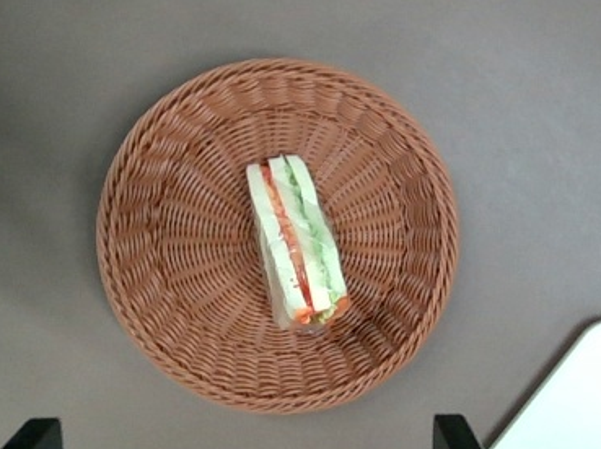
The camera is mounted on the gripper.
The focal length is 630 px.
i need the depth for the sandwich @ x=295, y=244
The sandwich @ x=295, y=244 sits about 476 millimetres away.

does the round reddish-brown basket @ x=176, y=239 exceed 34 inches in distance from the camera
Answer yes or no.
No

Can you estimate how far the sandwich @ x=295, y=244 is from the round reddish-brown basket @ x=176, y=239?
The distance is about 132 millimetres.

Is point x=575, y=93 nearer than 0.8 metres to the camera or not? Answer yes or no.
Yes

